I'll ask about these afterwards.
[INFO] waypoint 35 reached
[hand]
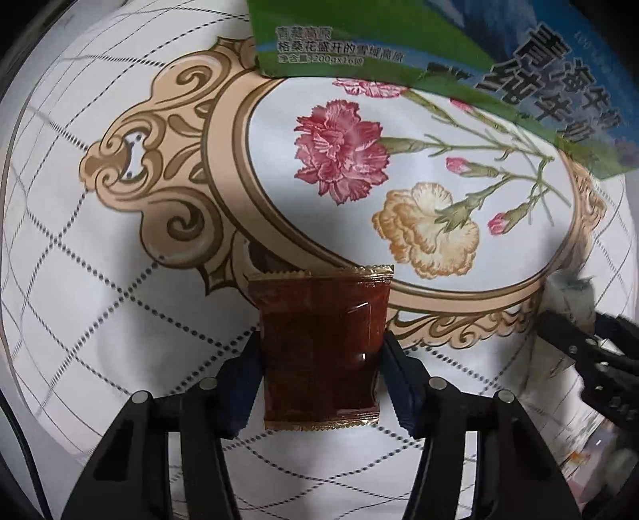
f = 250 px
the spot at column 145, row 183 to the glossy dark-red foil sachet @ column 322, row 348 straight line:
124 mm
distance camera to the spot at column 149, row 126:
96 mm
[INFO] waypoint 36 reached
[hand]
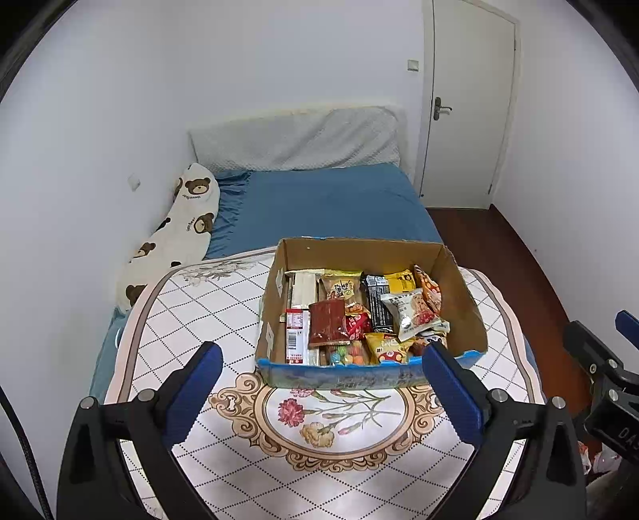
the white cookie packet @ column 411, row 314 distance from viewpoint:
374 mm
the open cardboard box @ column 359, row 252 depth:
469 mm
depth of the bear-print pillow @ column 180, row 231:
1118 mm
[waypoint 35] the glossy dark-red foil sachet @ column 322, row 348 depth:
103 mm
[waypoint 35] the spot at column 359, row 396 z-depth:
107 mm
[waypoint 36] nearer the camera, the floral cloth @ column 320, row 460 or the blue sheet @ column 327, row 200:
The floral cloth
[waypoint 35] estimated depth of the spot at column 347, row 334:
102 mm
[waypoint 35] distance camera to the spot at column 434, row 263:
112 mm
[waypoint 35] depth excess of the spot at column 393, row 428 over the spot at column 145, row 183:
24 mm
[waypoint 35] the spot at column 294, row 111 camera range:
102 mm
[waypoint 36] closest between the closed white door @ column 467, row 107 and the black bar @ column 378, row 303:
The black bar
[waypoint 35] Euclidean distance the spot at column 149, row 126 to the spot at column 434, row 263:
172 mm
